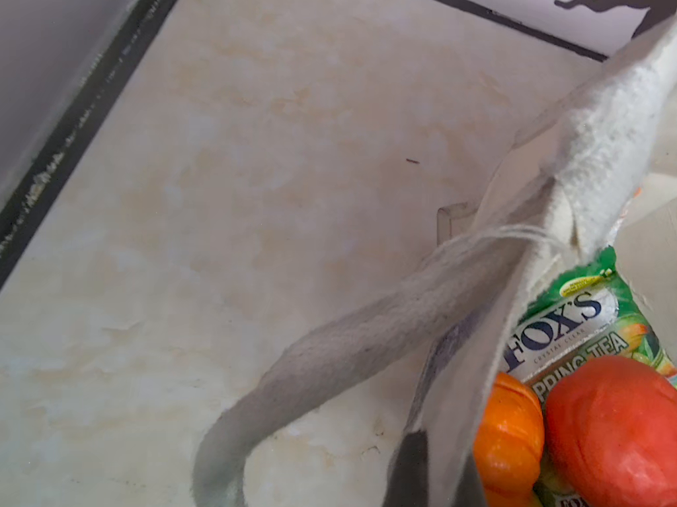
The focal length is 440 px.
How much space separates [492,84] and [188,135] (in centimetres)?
32.5

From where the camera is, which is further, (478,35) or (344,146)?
(478,35)

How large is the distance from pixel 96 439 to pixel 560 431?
0.301 meters

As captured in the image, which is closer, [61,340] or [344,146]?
[61,340]

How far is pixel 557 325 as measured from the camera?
0.770ft

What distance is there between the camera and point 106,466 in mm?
345

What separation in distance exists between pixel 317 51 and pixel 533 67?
0.262 meters

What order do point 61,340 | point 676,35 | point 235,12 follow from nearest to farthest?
point 676,35, point 61,340, point 235,12

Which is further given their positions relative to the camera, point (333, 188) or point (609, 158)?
point (333, 188)

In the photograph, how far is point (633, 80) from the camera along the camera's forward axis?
0.081 m

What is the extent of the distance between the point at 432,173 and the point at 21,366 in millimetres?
347

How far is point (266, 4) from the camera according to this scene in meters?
0.485

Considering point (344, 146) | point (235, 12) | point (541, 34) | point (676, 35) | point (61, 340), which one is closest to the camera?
point (676, 35)

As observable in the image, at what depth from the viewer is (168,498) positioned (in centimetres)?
34.1

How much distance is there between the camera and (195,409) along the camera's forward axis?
0.358 m

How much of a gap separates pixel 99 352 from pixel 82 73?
0.278 metres

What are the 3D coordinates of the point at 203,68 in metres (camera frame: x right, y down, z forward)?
(-0.126, -0.171, 0.452)

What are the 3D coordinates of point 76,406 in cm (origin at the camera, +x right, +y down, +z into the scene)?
(-17.0, 9.4, 35.5)

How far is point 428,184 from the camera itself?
0.433 meters

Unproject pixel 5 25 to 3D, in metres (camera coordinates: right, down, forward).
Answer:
(-0.254, -0.171, 0.394)

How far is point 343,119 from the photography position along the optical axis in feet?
1.469

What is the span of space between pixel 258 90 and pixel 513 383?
14.20 inches

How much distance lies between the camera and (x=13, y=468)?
0.343 m
